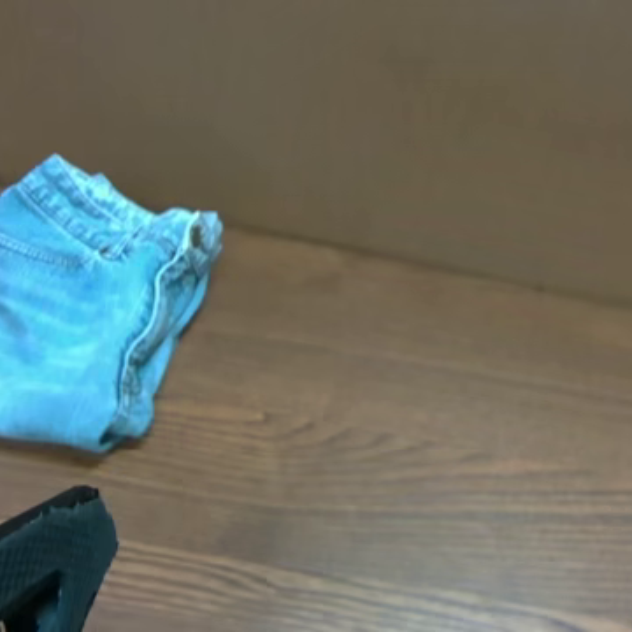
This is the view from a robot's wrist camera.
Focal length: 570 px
The distance from the gripper fingertips to the denim at [21, 353] is what? Answer in a sentence.
Answer: The fingertips are 426mm from the denim at [21, 353].
